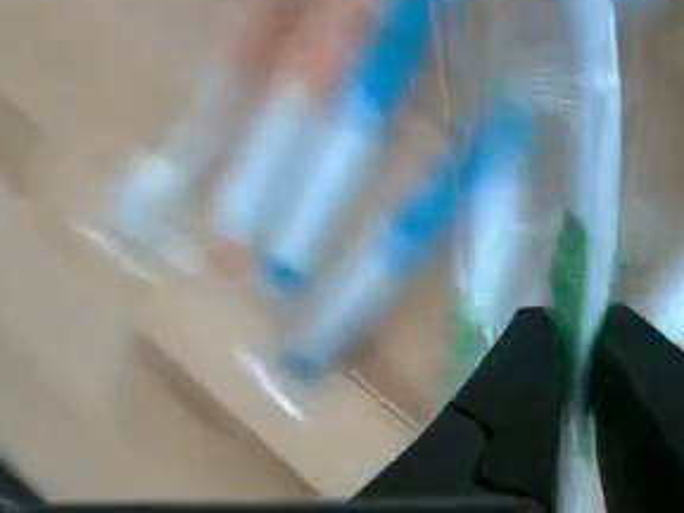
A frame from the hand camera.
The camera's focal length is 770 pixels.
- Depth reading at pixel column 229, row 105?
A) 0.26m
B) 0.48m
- A
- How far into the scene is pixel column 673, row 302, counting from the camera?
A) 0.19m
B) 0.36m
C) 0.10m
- A
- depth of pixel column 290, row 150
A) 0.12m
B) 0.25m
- B
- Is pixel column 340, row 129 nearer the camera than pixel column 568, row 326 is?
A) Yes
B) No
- B
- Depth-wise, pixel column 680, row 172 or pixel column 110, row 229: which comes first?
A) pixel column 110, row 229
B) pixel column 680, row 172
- B
